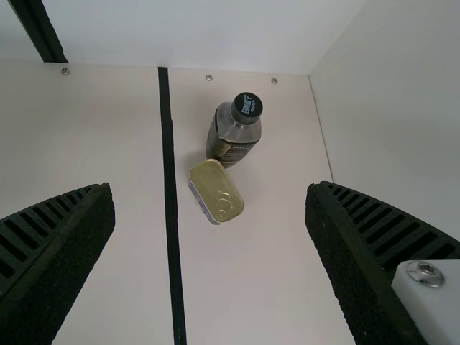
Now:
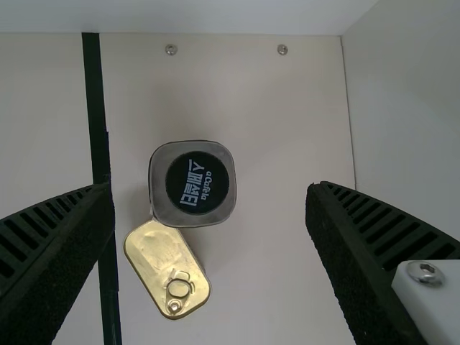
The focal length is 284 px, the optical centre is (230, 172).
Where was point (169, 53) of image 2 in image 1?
[208, 80]
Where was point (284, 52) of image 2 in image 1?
[275, 82]
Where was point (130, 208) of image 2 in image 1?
[186, 166]
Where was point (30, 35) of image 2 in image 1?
[129, 67]
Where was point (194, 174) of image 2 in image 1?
[246, 101]
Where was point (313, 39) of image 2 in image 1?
[292, 76]
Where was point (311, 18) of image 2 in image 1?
[290, 62]
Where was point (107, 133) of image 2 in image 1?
[171, 121]
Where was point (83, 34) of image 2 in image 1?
[159, 67]
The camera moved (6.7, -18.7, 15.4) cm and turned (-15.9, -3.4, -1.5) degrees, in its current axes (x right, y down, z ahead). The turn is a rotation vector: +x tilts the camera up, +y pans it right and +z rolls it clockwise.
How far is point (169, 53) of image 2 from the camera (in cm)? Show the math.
In image 1: (208, 80)
Lens distortion: small
Without the rotation = (208, 80) rotated by (15.9, 3.4, 1.5) degrees = (227, -18)
Disparity in y = -18 - 53 = -71 px
Pixels from centre = -18 - 172 = -190 px
Depth = (focal length × move down - pixels from centre × move ahead) / disparity = (284 × (-18.7) - (-190) × 15.4) / (-71) = (-5310.8 - (-2926)) / (-71) = -2384.8 / (-71) = 33.6 cm
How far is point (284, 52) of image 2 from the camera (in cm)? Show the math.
In image 1: (275, 82)
Lens distortion: small
Without the rotation = (275, 82) rotated by (15.9, 3.4, 1.5) degrees = (304, -16)
Disparity in y = -16 - 52 = -68 px
Pixels from centre = -16 - 172 = -188 px
Depth = (focal length × move down - pixels from centre × move ahead) / disparity = (284 × (-18.7) - (-188) × 15.4) / (-68) = (-5310.8 - (-2895.2)) / (-68) = -2415.6 / (-68) = 35.5 cm
